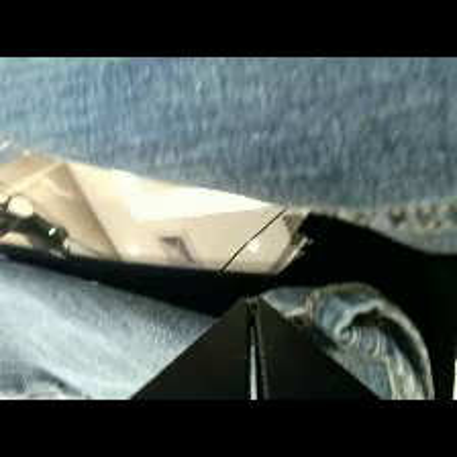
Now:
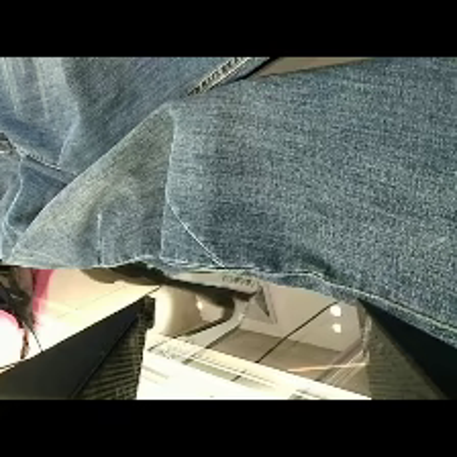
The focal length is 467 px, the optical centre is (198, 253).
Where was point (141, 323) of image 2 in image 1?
on the gripper
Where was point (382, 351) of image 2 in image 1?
on the gripper
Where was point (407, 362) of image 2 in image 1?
on the gripper
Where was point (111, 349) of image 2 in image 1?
on the gripper
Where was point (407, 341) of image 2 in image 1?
on the gripper
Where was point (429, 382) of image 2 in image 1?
on the gripper
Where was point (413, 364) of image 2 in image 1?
on the gripper
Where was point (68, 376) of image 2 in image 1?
on the gripper
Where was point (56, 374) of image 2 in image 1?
on the gripper
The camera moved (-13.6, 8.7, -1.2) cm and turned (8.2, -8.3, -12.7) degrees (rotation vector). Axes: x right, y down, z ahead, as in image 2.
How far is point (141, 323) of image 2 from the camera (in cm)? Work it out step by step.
In image 1: it moves with the camera, so can't triangulate
Depth by eye ≈ 15.2 cm
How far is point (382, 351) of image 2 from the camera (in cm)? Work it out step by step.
In image 1: it moves with the camera, so can't triangulate
Depth by eye ≈ 13.8 cm
